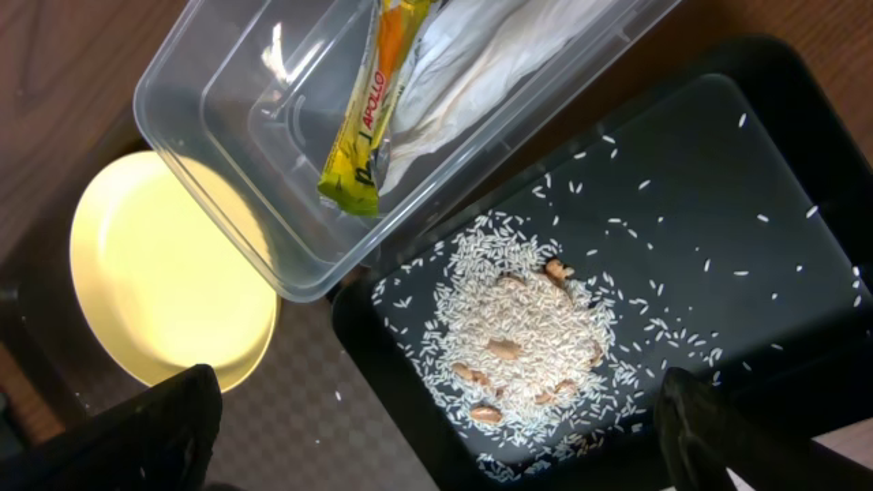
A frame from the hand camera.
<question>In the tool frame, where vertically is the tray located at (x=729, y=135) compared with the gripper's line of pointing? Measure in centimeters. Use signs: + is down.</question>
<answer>-2.7</answer>
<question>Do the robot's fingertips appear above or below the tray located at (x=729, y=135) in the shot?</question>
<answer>below</answer>
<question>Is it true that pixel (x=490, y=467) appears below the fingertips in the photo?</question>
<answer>yes</answer>
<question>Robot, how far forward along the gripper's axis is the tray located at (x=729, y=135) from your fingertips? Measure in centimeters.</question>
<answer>16.3</answer>
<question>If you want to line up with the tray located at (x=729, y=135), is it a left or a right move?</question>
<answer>right</answer>
